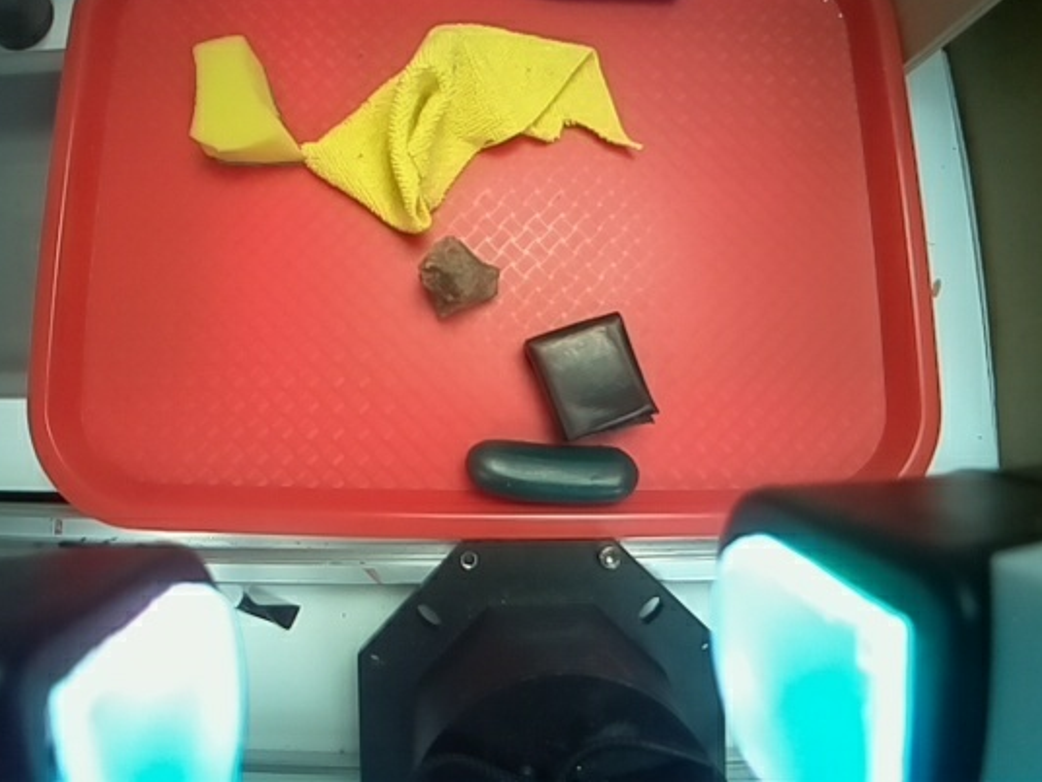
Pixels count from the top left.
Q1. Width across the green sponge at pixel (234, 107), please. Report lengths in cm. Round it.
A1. 5 cm

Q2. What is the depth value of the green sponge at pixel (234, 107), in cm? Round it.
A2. 33 cm

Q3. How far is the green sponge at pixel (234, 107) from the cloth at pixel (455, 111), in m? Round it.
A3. 0.12 m

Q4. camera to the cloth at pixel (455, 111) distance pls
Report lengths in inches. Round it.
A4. 13 in

